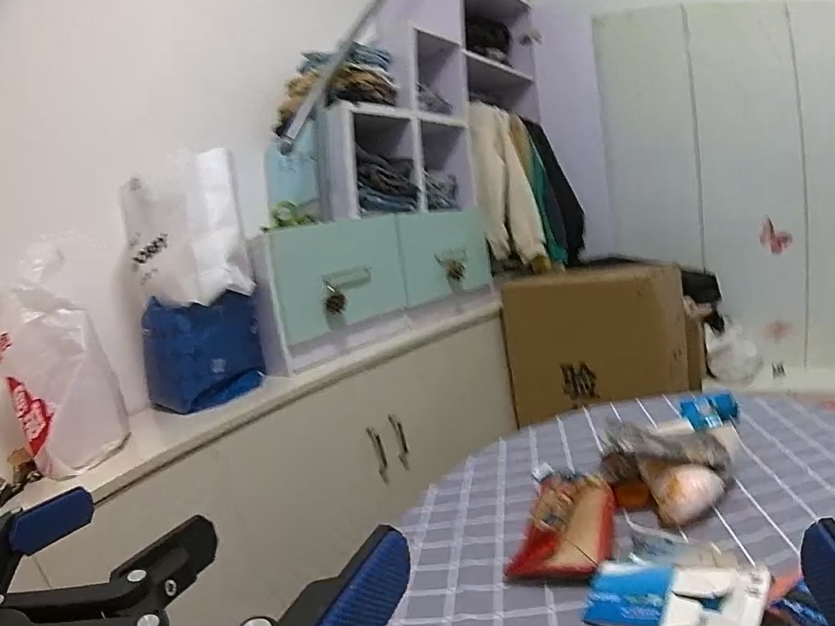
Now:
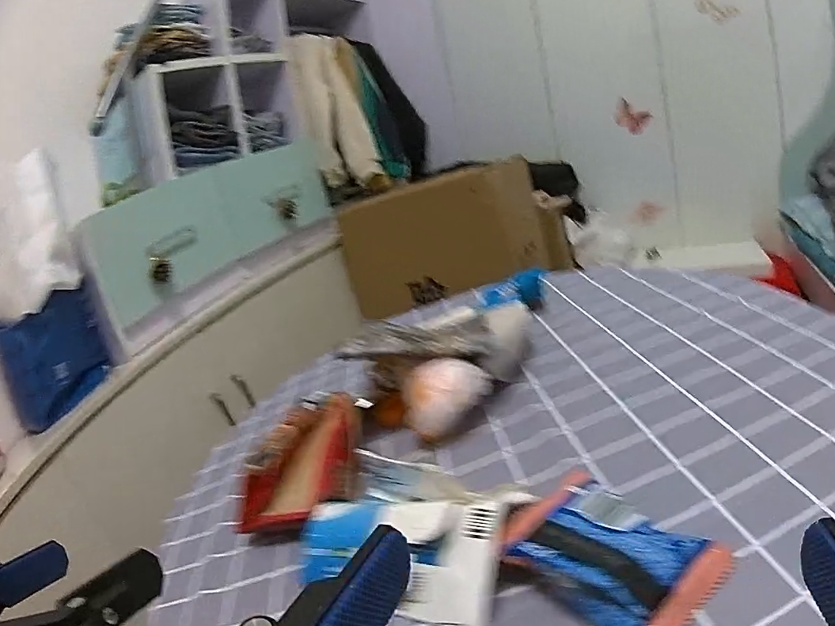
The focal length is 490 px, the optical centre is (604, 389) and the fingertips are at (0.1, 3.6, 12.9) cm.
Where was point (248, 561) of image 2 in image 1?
[509, 596]
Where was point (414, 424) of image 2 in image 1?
[668, 511]
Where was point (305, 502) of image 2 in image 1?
[590, 558]
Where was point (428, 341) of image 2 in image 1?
[681, 449]
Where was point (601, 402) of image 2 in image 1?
[799, 513]
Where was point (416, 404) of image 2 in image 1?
[673, 497]
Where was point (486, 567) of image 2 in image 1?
[757, 615]
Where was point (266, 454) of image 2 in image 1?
[553, 516]
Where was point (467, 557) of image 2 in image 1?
[743, 608]
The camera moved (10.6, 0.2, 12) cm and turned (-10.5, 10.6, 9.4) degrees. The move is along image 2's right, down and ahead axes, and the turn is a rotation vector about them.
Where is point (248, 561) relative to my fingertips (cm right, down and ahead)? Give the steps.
Same point in image 1: (509, 596)
Lens distortion: too large to triangulate
Depth by eye ≈ 22.5 cm
Right of the camera ≈ -21.7 cm
Down from the camera ≈ 10.5 cm
Offset = (right, down, depth) - fingertips = (-21.7, 10.5, 22.5) - (0.1, 3.6, 12.9) = (-21.8, 6.9, 9.6) cm
Is that point where the fingertips would close? no
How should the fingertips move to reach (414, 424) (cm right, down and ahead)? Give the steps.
Same point in image 1: (668, 511)
Lens distortion: too large to triangulate
Depth by eye ≈ 28.8 cm
Right of the camera ≈ -11.8 cm
Down from the camera ≈ 2.2 cm
Offset = (right, down, depth) - fingertips = (-11.8, 2.2, 28.8) - (0.1, 3.6, 12.9) = (-11.9, -1.4, 15.9) cm
Is that point where the fingertips would close? no
